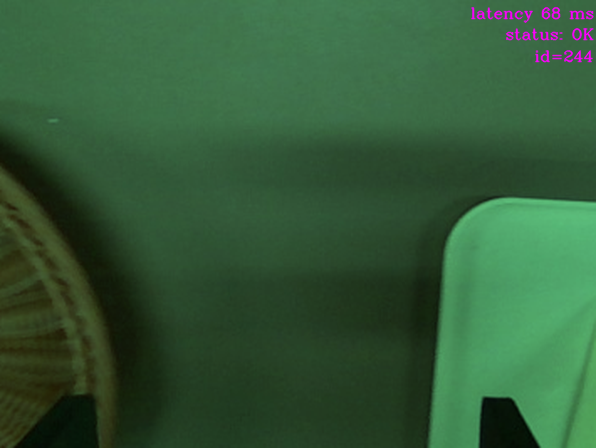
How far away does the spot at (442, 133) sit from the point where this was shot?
approx. 348 mm
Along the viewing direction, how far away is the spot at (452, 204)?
approx. 356 mm
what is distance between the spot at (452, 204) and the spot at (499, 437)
approx. 241 mm
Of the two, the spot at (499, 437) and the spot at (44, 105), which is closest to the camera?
the spot at (499, 437)
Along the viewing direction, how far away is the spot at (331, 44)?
approx. 343 mm
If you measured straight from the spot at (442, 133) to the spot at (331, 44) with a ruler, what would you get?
approx. 76 mm
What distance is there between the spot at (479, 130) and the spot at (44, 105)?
approx. 238 mm
